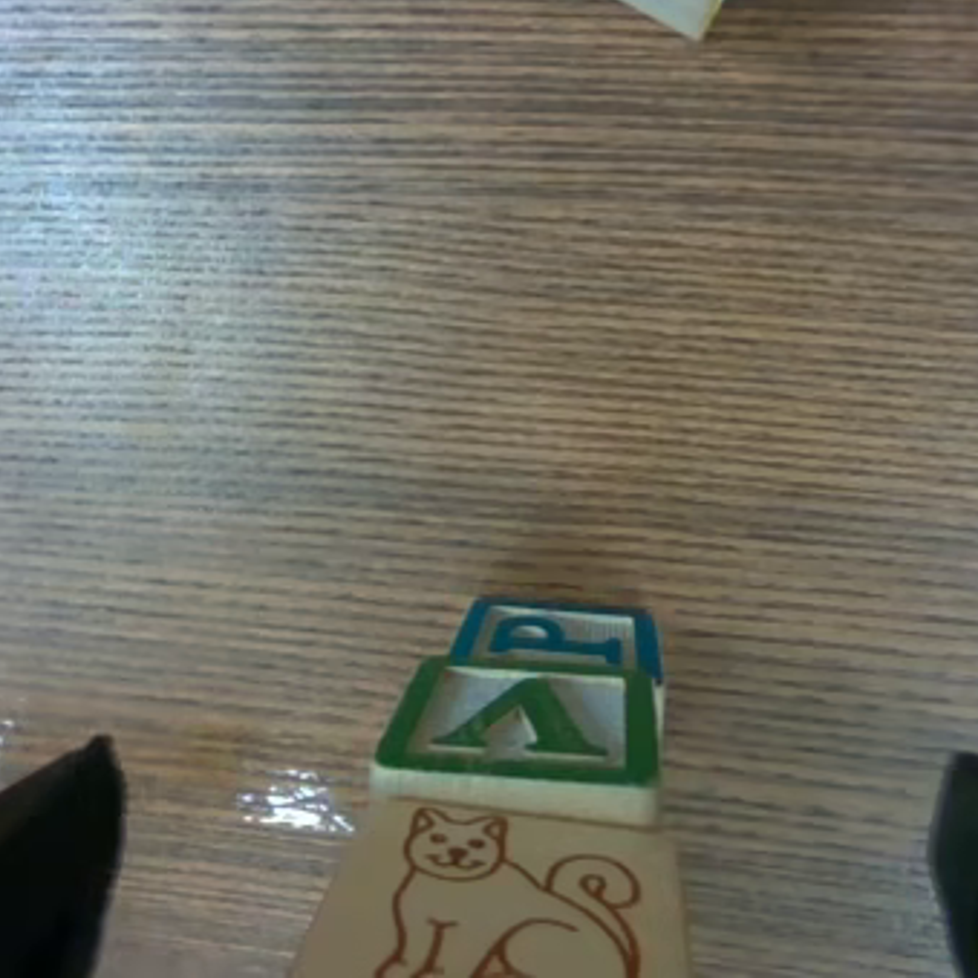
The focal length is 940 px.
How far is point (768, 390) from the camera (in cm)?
14.2
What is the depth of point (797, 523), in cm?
14.5
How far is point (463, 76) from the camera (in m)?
0.14
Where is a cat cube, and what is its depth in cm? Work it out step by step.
Pixel: (526, 737)
Edge pixels: (391, 722), (658, 751)
Span in pixels = sqrt((658 - 391)^2 + (751 - 722)^2) = 269 px
Actual span ≈ 3.0 cm
Depth = focal length * actual span / span in pixels = 940 * 3.0 / 269 = 10.5 cm
